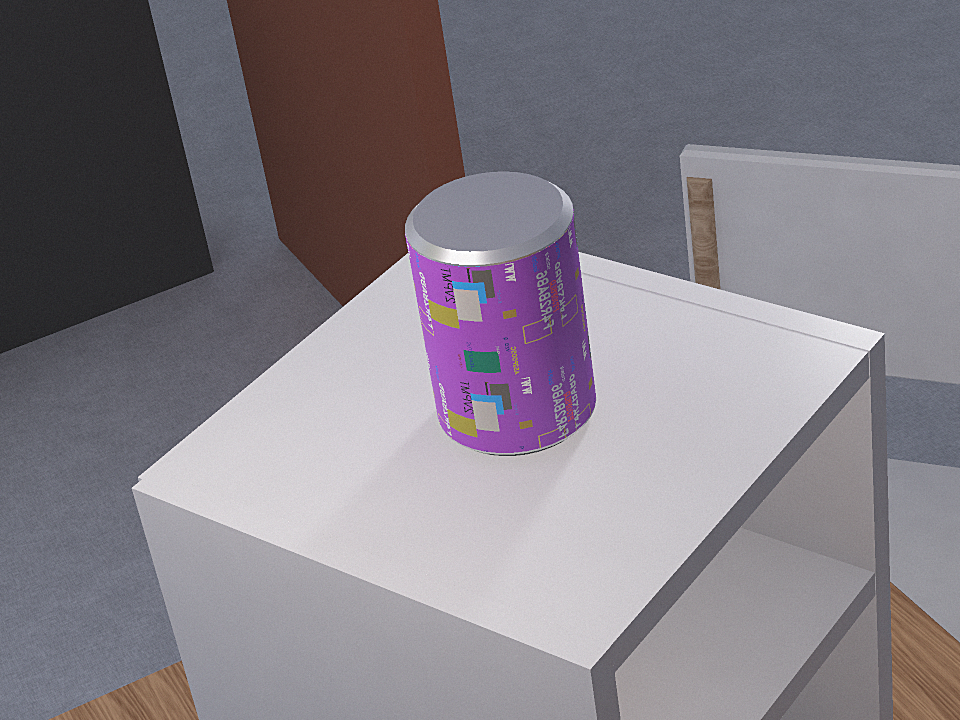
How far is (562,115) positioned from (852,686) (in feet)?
9.930

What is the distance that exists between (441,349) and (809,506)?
9.46 inches

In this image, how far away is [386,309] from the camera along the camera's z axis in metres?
1.049

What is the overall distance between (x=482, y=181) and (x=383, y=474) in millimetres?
140

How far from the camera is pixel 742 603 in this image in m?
1.039

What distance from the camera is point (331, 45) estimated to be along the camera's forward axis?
3.118 m

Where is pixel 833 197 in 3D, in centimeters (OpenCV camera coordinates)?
(36.7, -16.9, 215.3)

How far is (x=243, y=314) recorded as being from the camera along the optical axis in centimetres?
362.2

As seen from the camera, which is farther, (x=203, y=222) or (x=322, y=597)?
(x=203, y=222)

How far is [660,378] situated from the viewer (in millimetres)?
970

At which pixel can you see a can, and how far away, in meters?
[502, 312], 0.887 meters

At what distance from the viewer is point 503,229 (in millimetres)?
886

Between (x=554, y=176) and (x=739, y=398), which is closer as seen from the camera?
(x=739, y=398)

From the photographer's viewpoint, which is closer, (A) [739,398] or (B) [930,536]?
(A) [739,398]

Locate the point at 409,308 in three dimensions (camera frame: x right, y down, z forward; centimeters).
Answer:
(-3.6, -2.6, 104.7)

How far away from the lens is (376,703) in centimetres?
92.9

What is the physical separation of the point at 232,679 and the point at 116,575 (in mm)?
2136

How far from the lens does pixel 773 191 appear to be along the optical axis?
7.140 feet
